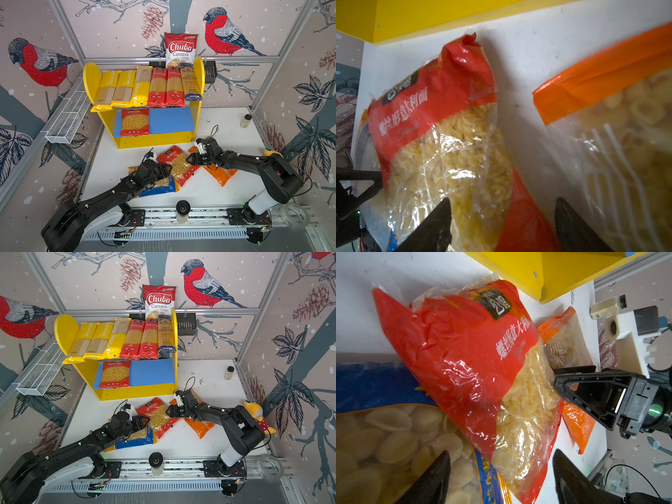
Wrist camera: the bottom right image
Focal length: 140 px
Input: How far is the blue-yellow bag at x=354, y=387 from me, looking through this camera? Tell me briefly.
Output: 2.9 inches or so.
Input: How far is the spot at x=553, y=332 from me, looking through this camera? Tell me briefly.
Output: 10.1 inches or so.
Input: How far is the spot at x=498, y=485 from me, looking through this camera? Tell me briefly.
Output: 5.2 inches or so.
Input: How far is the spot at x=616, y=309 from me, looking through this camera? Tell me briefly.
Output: 19.7 inches or so.
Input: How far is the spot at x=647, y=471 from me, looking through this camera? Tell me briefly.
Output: 21.5 inches or so.
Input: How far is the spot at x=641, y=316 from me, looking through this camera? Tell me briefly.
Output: 7.0 inches or so.
